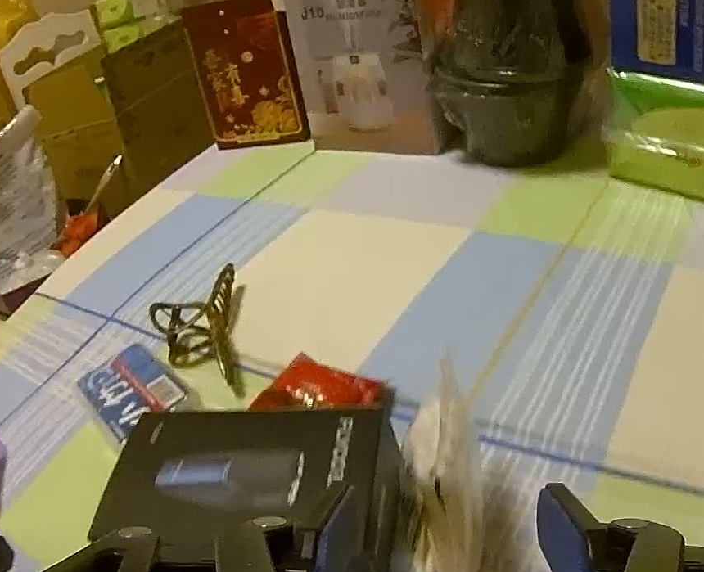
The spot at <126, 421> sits 31 centimetres from the camera.
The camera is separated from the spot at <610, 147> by 45 centimetres.
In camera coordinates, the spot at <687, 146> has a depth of 40 centimetres.
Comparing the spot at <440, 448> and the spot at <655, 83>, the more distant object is the spot at <655, 83>.
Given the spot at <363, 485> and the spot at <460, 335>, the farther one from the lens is the spot at <460, 335>.
